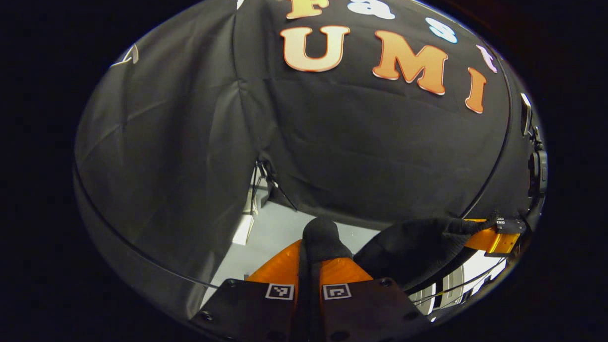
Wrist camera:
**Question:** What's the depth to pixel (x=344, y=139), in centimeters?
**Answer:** Its depth is about 79.3 cm.

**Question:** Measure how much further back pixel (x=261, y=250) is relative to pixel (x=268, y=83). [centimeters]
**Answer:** The gap is 14.9 cm.

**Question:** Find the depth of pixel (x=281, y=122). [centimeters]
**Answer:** 80.4 cm, roughly.

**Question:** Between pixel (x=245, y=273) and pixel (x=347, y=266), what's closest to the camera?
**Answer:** Should be pixel (x=347, y=266).

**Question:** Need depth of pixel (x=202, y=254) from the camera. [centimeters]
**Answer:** About 63.1 cm from the camera.

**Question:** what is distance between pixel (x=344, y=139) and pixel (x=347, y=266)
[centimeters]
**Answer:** They're about 77.0 cm apart.

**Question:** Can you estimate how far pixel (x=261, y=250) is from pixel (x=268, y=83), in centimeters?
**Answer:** Just about 109.4 cm.

